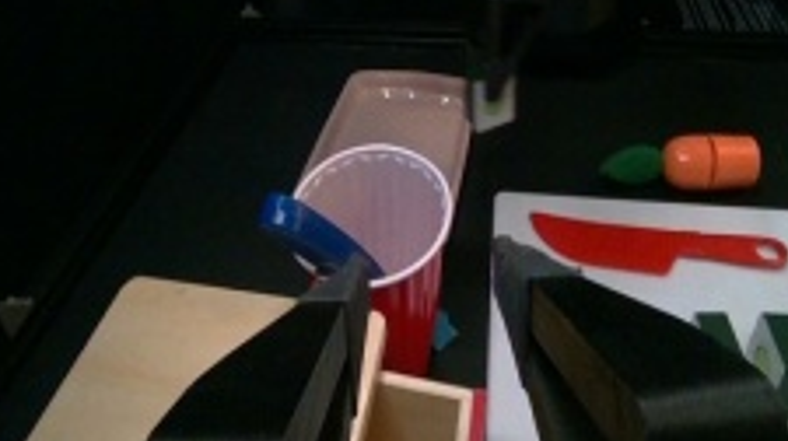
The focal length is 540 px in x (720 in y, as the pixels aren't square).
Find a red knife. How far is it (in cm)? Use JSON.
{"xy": [656, 246], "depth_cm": 42.3}
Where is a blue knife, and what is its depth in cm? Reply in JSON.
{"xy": [313, 236], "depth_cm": 24.4}
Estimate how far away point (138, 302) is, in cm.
26.7
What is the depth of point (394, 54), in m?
0.648
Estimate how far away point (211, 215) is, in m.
0.478
